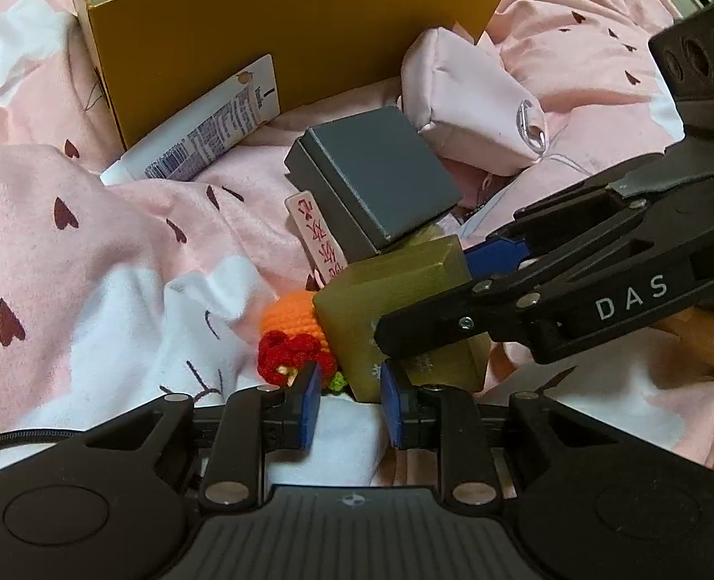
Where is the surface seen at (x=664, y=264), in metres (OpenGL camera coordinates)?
(0.073, 0.005, -0.080)

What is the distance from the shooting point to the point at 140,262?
149 millimetres

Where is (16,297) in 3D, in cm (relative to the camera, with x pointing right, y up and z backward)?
(-11.1, -0.4, -10.4)

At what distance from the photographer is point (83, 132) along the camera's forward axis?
208 millimetres

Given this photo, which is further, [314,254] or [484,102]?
[484,102]

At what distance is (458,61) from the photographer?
0.240 metres

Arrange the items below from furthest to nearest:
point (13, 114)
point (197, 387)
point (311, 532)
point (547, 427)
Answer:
1. point (13, 114)
2. point (197, 387)
3. point (547, 427)
4. point (311, 532)

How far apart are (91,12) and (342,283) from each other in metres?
0.156

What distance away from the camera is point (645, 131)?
23.2 cm

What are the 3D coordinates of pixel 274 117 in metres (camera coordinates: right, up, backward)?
(-0.052, 0.108, -0.245)

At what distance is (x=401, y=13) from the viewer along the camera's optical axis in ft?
0.737

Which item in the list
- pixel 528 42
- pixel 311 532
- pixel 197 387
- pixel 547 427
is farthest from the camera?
pixel 528 42

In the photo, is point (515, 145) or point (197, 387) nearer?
point (197, 387)

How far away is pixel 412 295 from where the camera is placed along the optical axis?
0.156 meters

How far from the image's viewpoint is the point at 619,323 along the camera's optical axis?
0.090m

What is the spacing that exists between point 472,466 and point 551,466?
15 mm

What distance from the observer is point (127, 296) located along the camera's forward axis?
13.5 centimetres

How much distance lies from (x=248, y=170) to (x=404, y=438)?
17.6cm

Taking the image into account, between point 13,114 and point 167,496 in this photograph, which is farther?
point 13,114

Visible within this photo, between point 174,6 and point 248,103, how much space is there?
0.267 feet

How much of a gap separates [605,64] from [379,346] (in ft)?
1.021

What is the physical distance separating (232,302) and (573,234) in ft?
0.483

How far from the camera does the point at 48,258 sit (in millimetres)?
115
